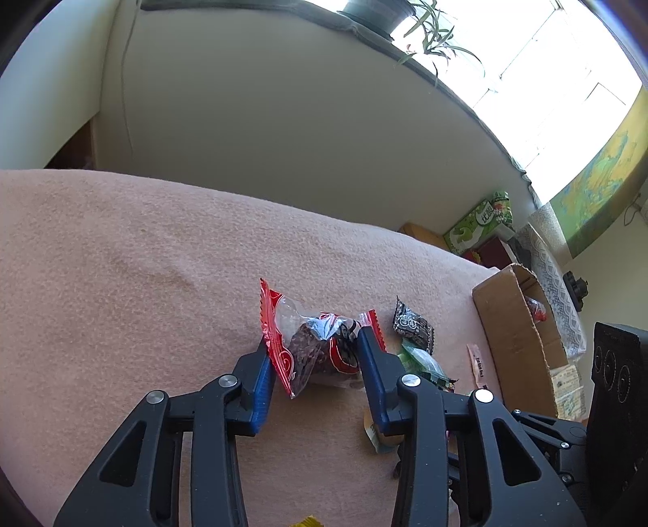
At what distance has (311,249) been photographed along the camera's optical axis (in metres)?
0.177

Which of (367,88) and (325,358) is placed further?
(367,88)

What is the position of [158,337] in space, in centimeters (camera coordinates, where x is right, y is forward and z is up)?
(-7.8, 9.9, -3.3)

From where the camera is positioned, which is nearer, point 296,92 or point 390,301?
point 390,301

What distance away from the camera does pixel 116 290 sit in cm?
9.7

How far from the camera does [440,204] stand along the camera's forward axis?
76.3 cm

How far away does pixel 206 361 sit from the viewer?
10.5 centimetres

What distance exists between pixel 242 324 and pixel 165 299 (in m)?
0.044

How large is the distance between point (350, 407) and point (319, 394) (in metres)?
0.021

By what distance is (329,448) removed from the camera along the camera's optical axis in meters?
0.108

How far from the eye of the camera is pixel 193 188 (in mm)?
158

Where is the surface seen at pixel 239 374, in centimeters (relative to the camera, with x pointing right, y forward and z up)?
(-2.9, 8.3, -3.9)

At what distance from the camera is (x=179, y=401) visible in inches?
2.70

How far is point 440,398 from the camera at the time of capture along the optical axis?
0.066 meters

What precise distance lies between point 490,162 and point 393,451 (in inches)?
33.18

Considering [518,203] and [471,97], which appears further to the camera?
[471,97]

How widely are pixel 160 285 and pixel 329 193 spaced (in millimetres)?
607

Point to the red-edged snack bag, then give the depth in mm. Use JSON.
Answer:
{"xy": [312, 345], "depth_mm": 107}
